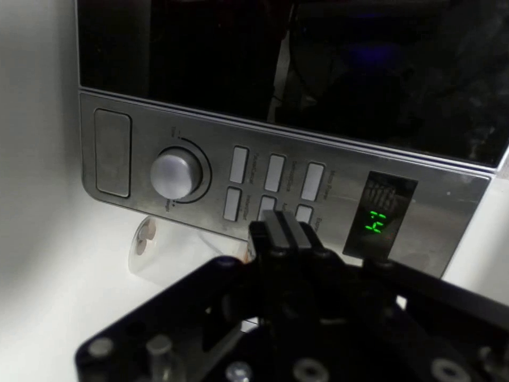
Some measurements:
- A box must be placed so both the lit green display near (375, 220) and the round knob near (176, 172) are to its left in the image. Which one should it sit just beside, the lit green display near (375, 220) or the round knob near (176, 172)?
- the lit green display
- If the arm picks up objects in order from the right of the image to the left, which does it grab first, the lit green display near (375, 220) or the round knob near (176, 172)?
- the lit green display
